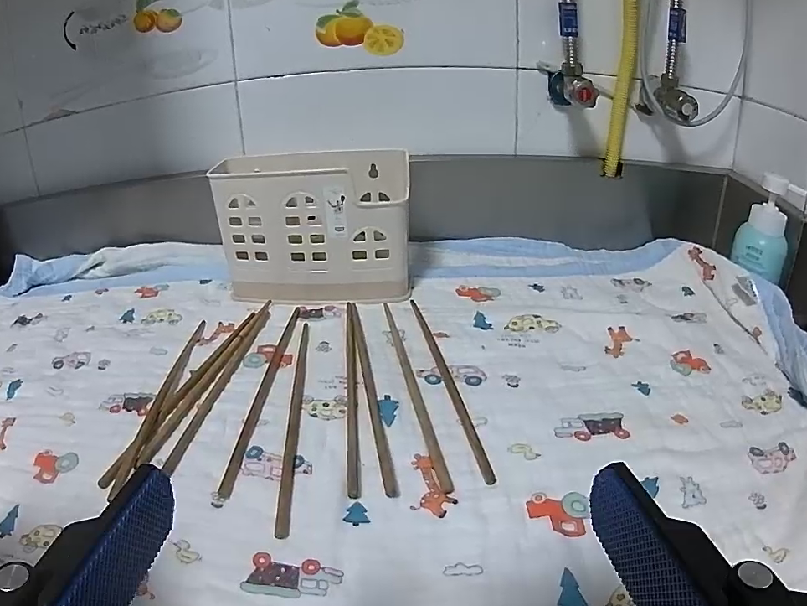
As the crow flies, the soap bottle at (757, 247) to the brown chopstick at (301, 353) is 49.4 cm.
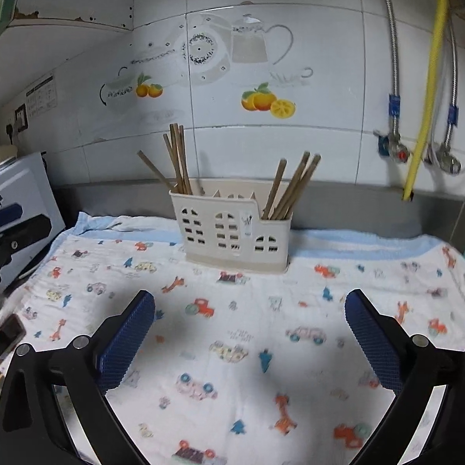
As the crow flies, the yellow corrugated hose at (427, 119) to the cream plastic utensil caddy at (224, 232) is 43.7 cm.
